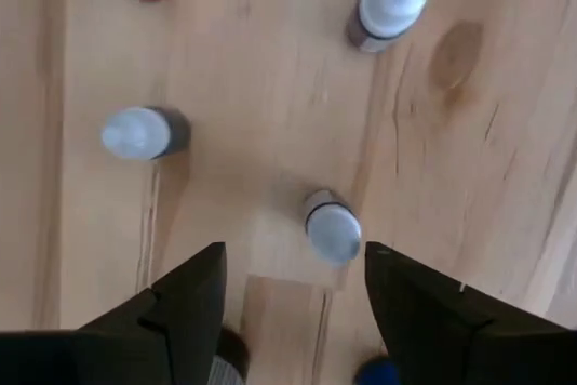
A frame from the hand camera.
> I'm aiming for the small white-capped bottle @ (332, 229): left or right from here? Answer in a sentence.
For the small white-capped bottle @ (332, 229), it's right.
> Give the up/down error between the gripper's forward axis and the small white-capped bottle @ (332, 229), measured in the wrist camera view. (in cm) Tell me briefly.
Around 0.5 cm up, I think.
